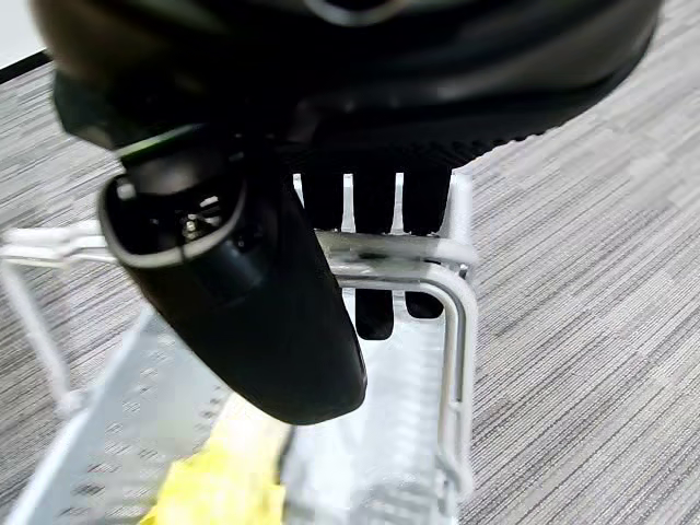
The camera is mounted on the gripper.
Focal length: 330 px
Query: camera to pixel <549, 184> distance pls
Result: roughly 81.2 cm
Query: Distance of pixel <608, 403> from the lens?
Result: roughly 55.8 cm
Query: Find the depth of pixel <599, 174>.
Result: roughly 80.7 cm
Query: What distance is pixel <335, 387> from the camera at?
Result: roughly 8.3 cm
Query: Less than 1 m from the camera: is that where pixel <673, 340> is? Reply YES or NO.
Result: YES
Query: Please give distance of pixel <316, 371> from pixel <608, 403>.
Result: roughly 68.7 cm
